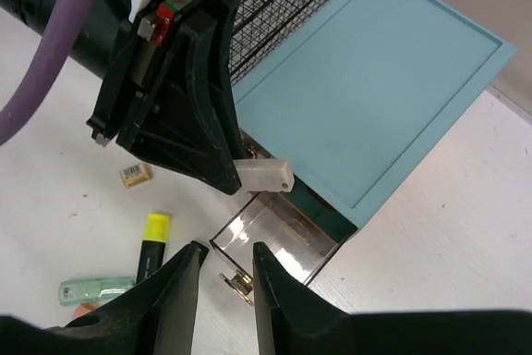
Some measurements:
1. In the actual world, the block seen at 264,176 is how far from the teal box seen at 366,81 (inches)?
6.0
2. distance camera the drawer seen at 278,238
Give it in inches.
16.8
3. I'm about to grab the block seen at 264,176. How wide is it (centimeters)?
2.2
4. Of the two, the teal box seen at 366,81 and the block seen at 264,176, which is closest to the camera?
block
